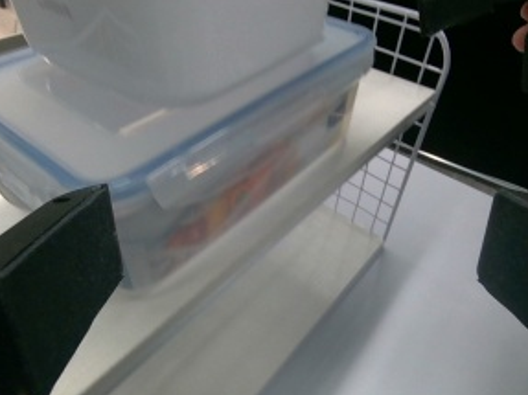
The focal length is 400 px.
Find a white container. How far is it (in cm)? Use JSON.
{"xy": [170, 46], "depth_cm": 14.2}
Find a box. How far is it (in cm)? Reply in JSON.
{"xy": [192, 162], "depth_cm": 14.4}
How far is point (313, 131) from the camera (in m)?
0.222
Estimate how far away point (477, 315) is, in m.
0.411
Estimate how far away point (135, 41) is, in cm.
14.4
